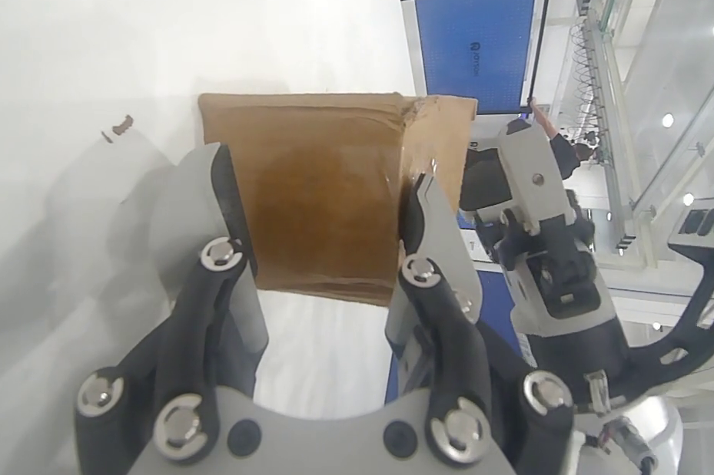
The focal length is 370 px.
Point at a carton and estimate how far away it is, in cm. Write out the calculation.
Location: (309, 209)
Edge pixels: (337, 94), (337, 299)
Span in pixels = 299 − 94 = 205 px
True span ≈ 7.1 cm
Depth = focal length × true span / span in pixels = 370 × 7.1 / 205 = 12.8 cm
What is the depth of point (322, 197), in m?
0.12
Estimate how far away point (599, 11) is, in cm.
533.9
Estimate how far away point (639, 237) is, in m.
5.57
